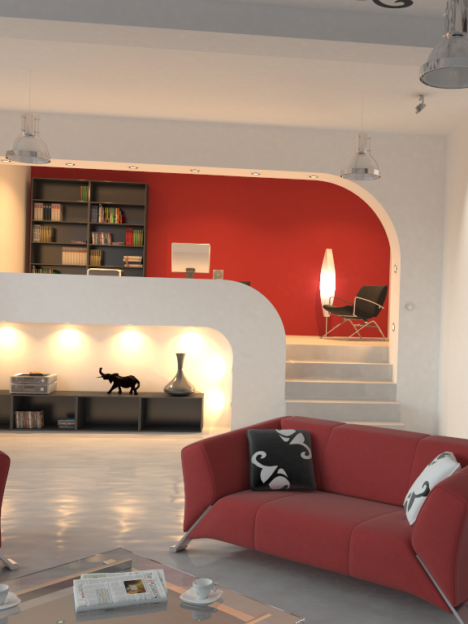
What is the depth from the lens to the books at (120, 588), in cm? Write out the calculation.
Edges: (73, 594), (166, 583)
Physical size across the line of sight ~ 37.8 cm
Size in pixels = sqrt((166 - 73)**2 + (594 - 583)**2) = 94 px
Focal length ~ 720 px
Depth = focal length * physical size / size in pixels = 720 * 37.8 / 94 = 289.5 cm
